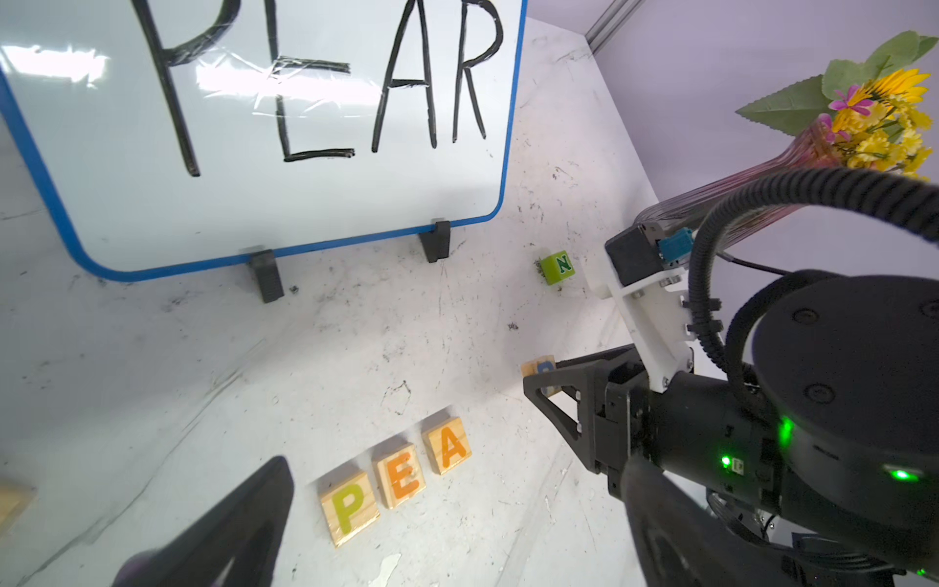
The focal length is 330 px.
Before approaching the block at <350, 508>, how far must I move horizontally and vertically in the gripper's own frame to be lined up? left 7.1 cm / down 12.3 cm
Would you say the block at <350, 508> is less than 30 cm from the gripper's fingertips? yes
